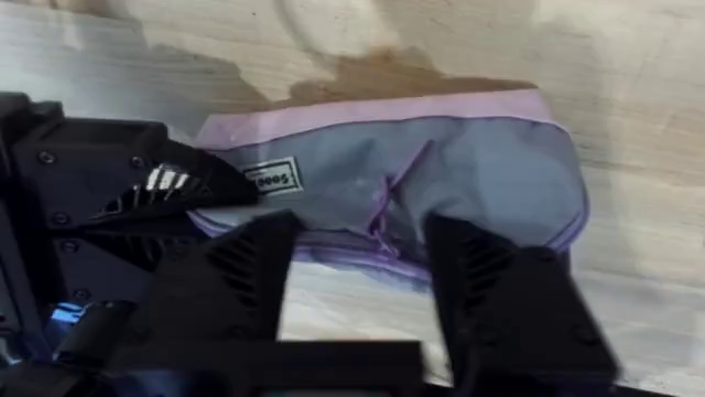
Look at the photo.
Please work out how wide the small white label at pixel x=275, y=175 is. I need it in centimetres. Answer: about 1.9 cm
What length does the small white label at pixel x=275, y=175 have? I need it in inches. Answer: about 1.0 in
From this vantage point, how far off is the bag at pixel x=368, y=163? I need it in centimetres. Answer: about 22.5 cm
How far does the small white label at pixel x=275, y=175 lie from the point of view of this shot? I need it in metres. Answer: about 0.227 m
